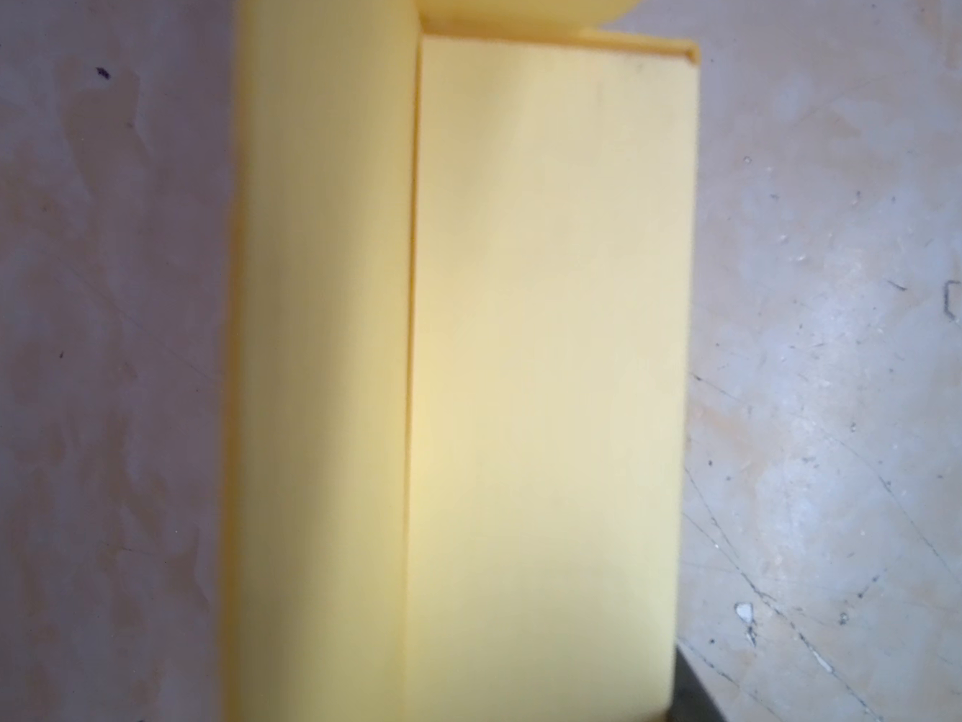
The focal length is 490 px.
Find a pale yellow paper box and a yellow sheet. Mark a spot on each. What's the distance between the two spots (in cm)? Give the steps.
Pale yellow paper box: at (466, 140), depth: about 6.5 cm
Yellow sheet: at (557, 133), depth: about 6.7 cm
Gap in the image plane: about 1.2 cm
Depth gap = 6.7 - 6.5 = 0.2 cm
Straight-line distance = sqrt(gap in the image plane^2 + depth gap^2) = sqrt(1.2^2 + 0.2^2) = 1.2 cm
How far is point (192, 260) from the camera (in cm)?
17.2
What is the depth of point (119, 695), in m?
0.17
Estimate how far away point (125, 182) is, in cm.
17.1
